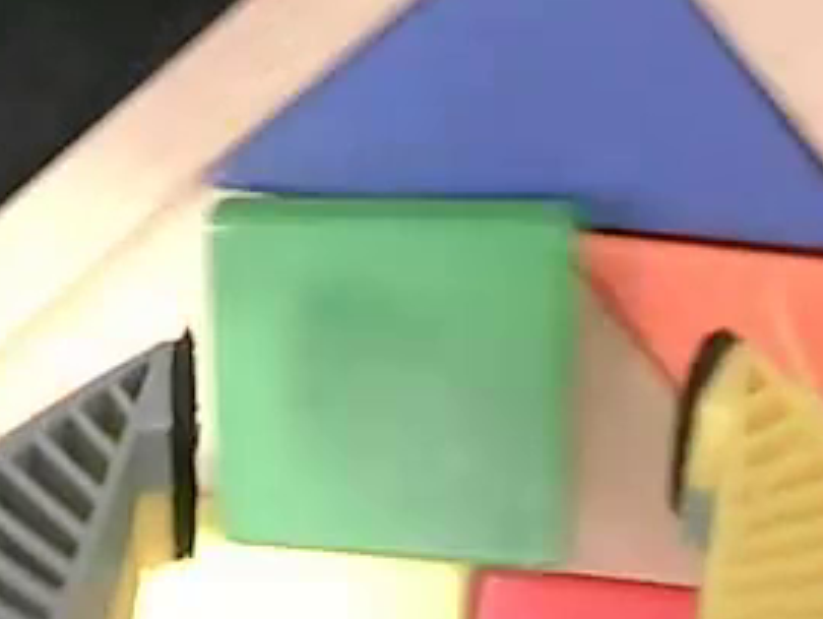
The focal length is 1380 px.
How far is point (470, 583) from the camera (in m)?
0.15
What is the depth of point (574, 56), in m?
0.14
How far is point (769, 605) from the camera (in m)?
0.09
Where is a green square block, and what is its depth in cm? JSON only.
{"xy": [397, 336], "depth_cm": 13.8}
